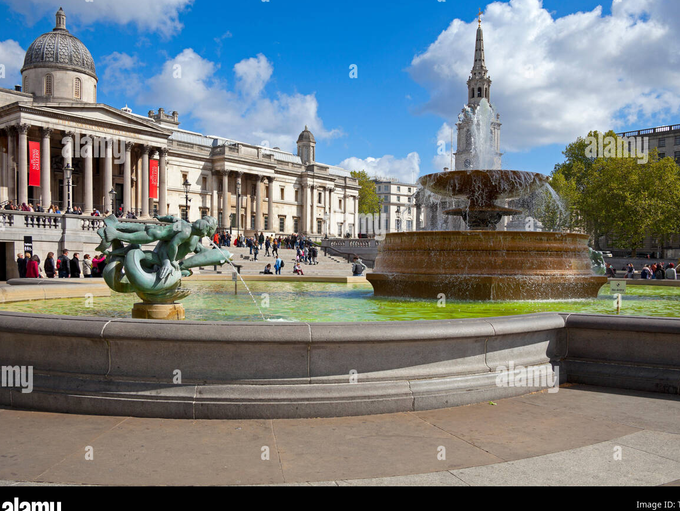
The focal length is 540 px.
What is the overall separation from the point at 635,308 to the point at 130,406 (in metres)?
8.97

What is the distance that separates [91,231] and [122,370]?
3223cm

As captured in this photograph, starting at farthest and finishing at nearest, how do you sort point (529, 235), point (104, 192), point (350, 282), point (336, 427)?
1. point (104, 192)
2. point (350, 282)
3. point (529, 235)
4. point (336, 427)

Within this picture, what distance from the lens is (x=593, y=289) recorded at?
11.4 m

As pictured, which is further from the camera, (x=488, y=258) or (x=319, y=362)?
(x=488, y=258)

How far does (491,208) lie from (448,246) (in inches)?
129

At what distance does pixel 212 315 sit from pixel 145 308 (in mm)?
1976

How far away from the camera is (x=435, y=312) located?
8734 millimetres

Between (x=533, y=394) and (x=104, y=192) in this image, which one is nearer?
(x=533, y=394)

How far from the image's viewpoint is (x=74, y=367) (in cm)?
490

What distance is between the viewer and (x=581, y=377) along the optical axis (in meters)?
5.96

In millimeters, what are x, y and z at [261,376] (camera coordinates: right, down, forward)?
(-684, 1060, 4722)

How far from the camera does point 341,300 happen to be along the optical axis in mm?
11369

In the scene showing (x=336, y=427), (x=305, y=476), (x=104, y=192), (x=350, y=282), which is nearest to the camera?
(x=305, y=476)

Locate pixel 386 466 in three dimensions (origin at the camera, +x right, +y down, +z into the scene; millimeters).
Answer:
(309, 1414, 3600)

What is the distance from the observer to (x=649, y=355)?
562 cm

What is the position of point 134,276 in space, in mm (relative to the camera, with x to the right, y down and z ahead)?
(-2471, 258, 6546)

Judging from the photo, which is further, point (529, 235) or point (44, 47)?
point (44, 47)

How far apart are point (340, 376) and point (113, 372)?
200 cm

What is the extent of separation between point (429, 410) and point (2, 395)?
12.8 ft

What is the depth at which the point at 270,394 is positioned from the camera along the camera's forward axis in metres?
4.63

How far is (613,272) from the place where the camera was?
26.4m
